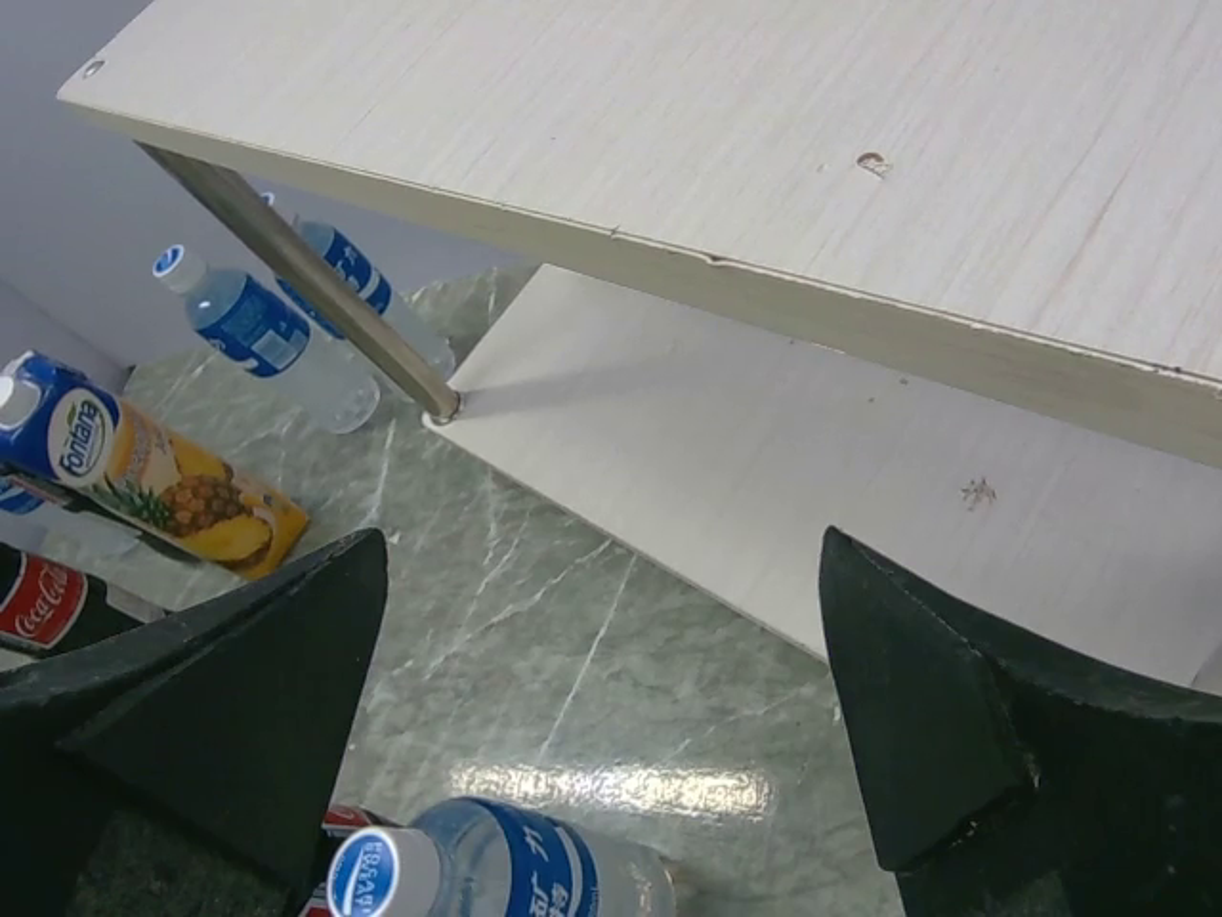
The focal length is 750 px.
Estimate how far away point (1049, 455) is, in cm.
36.4
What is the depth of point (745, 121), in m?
0.13
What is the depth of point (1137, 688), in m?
0.07
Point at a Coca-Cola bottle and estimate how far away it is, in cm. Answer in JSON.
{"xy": [58, 610], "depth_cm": 50.0}
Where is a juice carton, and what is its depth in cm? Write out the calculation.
Pixel: (69, 434)
Endpoints: (121, 517), (163, 429)
Size in the image = √((163 - 121)² + (517 - 429)²) = 98 px
Actual size ≈ 6.9 cm
Distance from the camera = focal length · actual size / size in the image = 750 · 6.9 / 98 = 52.8 cm
